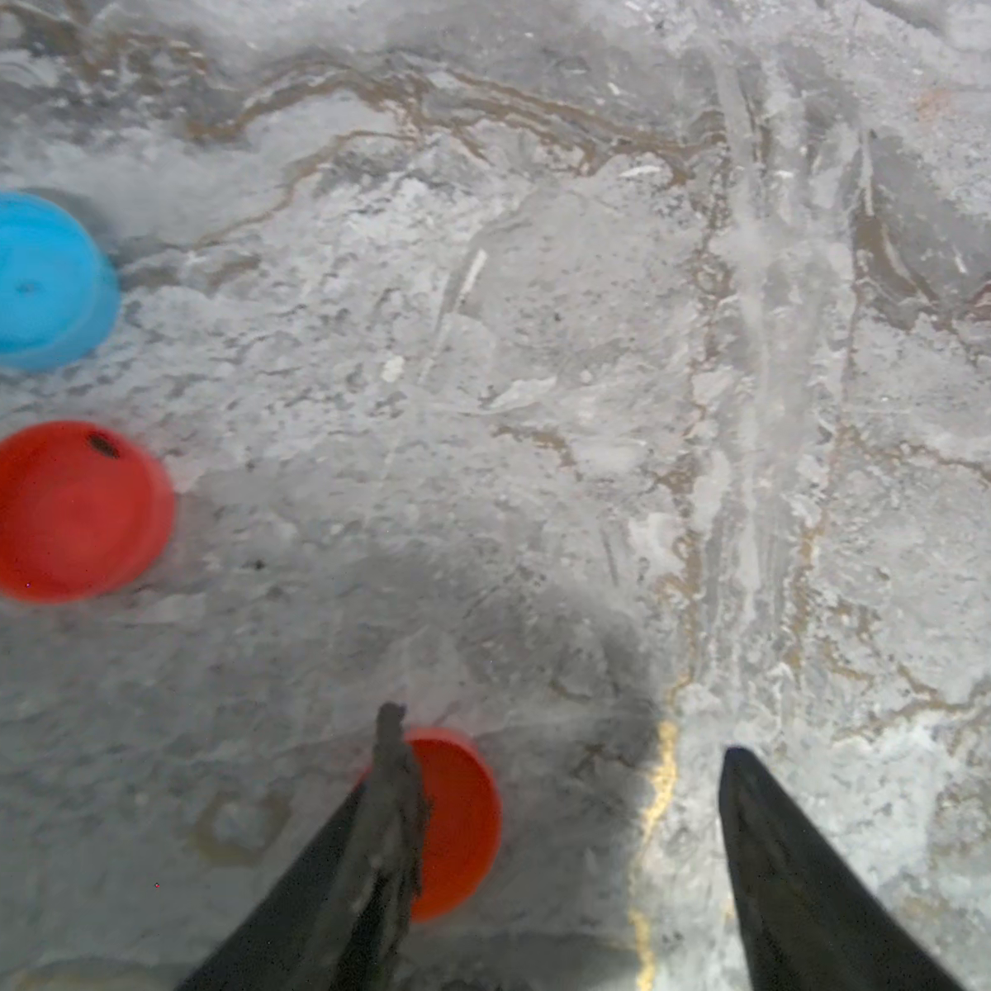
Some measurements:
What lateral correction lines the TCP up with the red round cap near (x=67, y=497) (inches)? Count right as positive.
-3.2

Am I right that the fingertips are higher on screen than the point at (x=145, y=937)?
yes

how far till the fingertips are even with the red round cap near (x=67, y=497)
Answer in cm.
1.5

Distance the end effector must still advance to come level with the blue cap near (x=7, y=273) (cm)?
3.2

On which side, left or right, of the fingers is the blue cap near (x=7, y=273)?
left

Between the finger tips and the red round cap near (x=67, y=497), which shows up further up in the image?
the red round cap near (x=67, y=497)

